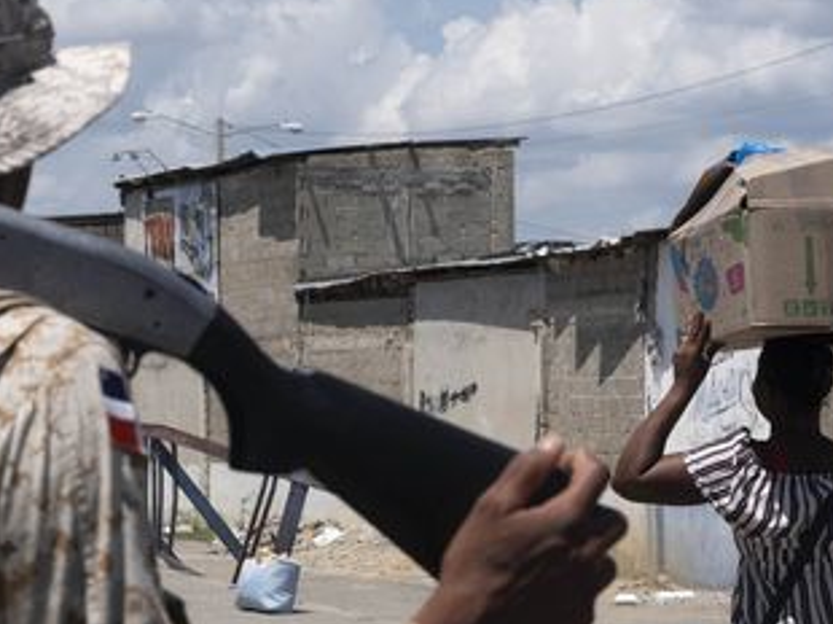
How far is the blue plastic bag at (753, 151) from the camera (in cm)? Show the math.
Edge pixels: (727, 161), (779, 144)
Actual size: about 15.8 cm
Size in pixels = sqrt((779 - 727)^2 + (161 - 144)^2) = 55 px
Focal length: about 2560 px
Depth = focal length * actual size / size in pixels = 2560 * 15.8 / 55 = 735.4 cm
